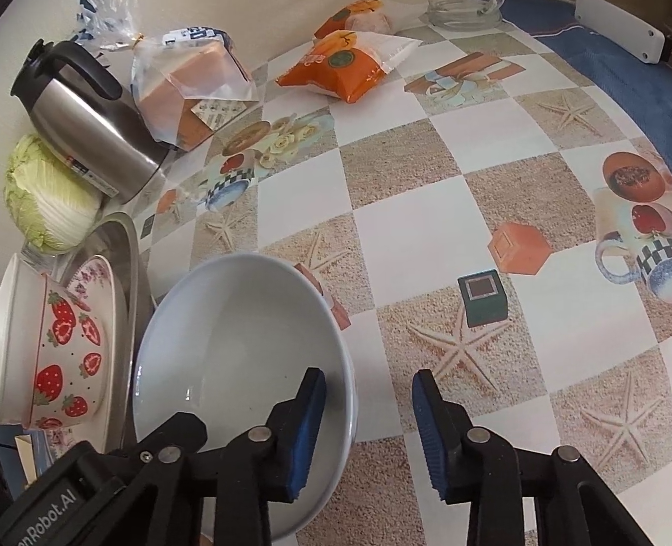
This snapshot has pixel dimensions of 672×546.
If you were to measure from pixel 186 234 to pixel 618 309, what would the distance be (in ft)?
0.976

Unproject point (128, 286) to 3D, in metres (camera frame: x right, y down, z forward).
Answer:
(-0.129, 0.006, 0.158)

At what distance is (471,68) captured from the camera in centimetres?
19.3

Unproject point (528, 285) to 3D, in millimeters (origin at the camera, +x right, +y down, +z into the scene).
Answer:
(87, 5, 120)

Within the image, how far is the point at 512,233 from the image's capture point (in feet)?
0.435

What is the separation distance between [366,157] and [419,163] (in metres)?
0.037

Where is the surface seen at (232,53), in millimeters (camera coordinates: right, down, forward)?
(-110, -222, 238)

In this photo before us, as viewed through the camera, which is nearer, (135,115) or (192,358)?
(192,358)

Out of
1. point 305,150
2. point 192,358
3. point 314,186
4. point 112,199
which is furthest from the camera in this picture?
point 112,199

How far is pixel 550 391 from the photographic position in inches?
3.87

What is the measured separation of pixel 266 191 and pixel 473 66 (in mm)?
198

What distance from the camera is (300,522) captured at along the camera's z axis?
7.1 centimetres

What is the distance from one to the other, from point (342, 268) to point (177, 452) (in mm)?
120

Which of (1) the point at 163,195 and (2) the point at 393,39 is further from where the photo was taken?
(1) the point at 163,195

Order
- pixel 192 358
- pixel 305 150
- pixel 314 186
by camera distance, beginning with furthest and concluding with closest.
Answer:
pixel 305 150 → pixel 314 186 → pixel 192 358

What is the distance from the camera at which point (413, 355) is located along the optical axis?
0.130 metres

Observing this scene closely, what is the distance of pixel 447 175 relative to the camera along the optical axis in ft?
0.524

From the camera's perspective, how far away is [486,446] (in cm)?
6.3

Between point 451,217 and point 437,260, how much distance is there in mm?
26

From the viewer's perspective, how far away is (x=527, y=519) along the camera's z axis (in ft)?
0.258

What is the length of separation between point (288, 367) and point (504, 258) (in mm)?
114

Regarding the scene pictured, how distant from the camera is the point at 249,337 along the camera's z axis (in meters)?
0.142
